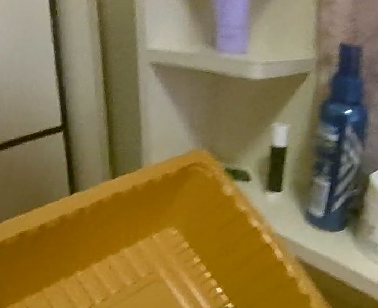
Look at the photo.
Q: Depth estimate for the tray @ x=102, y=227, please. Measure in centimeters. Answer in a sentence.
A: The tray @ x=102, y=227 is at a depth of 27.8 cm.
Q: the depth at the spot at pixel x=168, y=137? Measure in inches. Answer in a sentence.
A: The estimated depth of the spot at pixel x=168, y=137 from the camera is 16.7 in.
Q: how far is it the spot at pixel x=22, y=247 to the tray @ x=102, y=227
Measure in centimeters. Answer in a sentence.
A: In the real scene, the spot at pixel x=22, y=247 and the tray @ x=102, y=227 are separated by 6.5 cm, point to point.
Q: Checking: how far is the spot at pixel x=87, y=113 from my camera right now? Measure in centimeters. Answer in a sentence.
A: The spot at pixel x=87, y=113 is at a depth of 55.5 cm.
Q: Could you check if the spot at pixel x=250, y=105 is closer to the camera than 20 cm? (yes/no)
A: No.
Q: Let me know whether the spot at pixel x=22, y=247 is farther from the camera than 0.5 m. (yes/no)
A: No.
